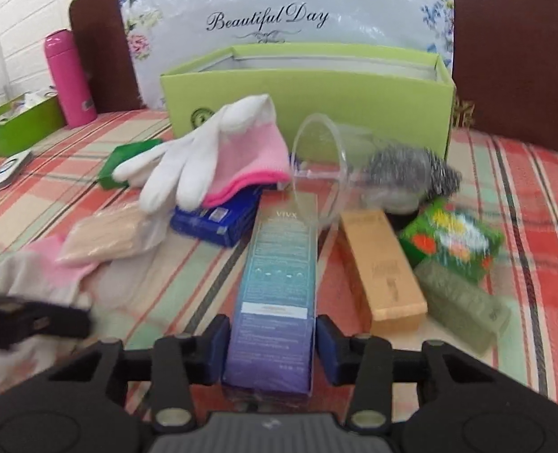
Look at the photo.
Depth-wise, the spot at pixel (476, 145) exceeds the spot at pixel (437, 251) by 135 mm.
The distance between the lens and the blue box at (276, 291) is 142 mm.
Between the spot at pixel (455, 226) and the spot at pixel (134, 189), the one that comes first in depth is the spot at pixel (455, 226).
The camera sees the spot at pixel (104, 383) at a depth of 62 mm.
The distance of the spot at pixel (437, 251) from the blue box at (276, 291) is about 108 mm.
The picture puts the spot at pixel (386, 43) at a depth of 348 mm.
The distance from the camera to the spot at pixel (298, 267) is 155 mm.
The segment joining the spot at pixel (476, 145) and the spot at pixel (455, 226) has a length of 183 mm.
